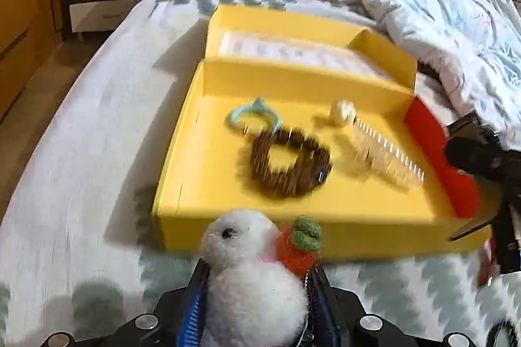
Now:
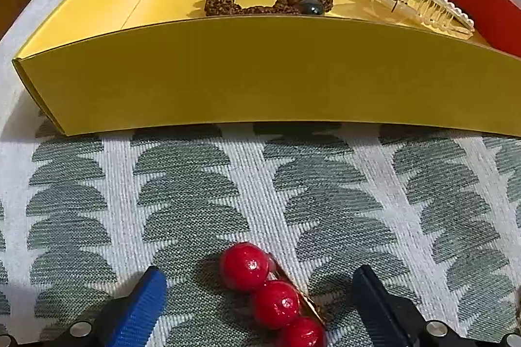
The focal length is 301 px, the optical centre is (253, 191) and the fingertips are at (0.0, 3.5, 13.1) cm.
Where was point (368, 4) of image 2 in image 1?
[354, 158]
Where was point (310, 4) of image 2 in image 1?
[319, 173]
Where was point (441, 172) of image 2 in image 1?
[385, 281]
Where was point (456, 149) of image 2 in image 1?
[396, 267]
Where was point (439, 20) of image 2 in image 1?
[400, 171]
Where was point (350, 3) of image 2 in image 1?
[343, 156]
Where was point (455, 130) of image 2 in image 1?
[398, 255]
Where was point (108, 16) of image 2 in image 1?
[183, 159]
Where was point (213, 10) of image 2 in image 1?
[258, 171]
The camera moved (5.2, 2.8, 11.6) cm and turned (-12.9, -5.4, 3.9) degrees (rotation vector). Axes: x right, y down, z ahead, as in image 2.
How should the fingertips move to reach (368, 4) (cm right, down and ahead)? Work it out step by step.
Same point in image 1: (354, 158)
Lens distortion: too large to triangulate
Depth ≈ 19.4 cm
Right of the camera ≈ 9.2 cm
Down from the camera ≈ -14.9 cm
From the fingertips = (right, down, depth) − fingertips = (9.2, -14.9, 19.4) − (0.0, 3.5, 13.1) = (9.2, -18.4, 6.3) cm
Between the fingers? no
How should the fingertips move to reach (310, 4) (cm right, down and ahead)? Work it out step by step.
Same point in image 1: (319, 173)
Lens distortion: too large to triangulate
Depth ≈ 15.8 cm
Right of the camera ≈ 3.5 cm
Down from the camera ≈ -11.6 cm
From the fingertips = (right, down, depth) − fingertips = (3.5, -11.6, 15.8) − (0.0, 3.5, 13.1) = (3.5, -15.1, 2.7) cm
Between the fingers? no
